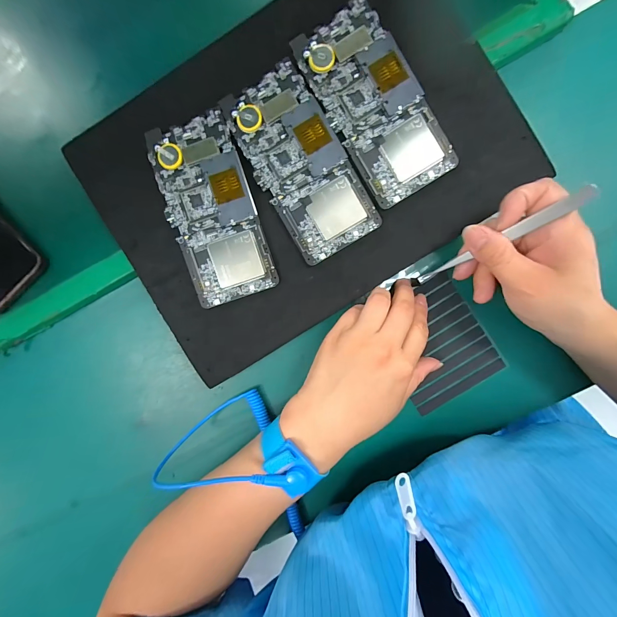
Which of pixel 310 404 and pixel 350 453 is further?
pixel 350 453

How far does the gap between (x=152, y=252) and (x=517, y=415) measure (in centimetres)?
36.9

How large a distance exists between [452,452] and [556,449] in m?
0.068

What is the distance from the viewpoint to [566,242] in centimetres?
19.6

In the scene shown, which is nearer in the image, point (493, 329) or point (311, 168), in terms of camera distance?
point (311, 168)

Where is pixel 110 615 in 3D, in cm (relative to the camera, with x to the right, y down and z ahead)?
(-14.9, 23.1, 22.5)

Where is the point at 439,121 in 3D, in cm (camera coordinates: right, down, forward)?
(10.7, -15.2, 24.4)

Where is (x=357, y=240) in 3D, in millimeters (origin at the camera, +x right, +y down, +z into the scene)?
(42, -58, 256)

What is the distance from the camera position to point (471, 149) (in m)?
0.244

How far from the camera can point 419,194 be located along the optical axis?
0.818 ft

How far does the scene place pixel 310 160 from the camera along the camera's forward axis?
0.247 metres

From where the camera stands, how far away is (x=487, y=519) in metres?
0.169

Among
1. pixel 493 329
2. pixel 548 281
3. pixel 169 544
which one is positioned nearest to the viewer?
pixel 548 281

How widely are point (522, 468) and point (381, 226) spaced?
19.9cm

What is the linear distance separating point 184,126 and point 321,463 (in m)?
0.290

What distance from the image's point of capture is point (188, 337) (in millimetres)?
271

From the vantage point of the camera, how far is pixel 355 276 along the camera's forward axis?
26.0 centimetres

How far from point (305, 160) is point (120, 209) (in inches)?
6.45

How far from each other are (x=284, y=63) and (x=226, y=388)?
29.0 centimetres

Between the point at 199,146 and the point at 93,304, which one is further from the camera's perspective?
the point at 93,304

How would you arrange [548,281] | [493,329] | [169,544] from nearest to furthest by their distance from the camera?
[548,281], [169,544], [493,329]

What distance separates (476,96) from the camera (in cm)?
24.2

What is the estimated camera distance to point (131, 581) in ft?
0.752
